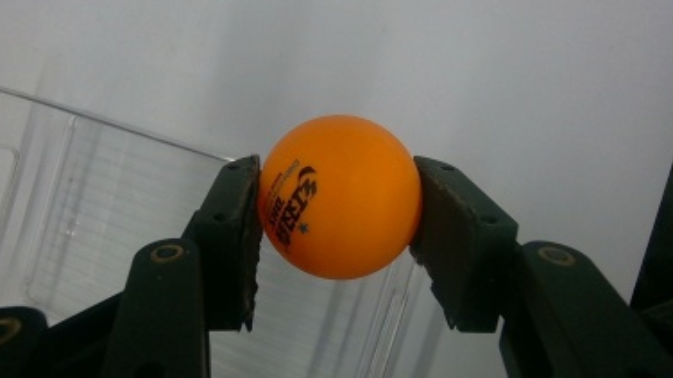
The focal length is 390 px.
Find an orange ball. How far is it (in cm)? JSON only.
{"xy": [340, 183], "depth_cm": 7.4}
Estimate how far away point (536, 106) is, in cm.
23.0
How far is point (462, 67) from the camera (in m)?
0.239
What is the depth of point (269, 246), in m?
0.262
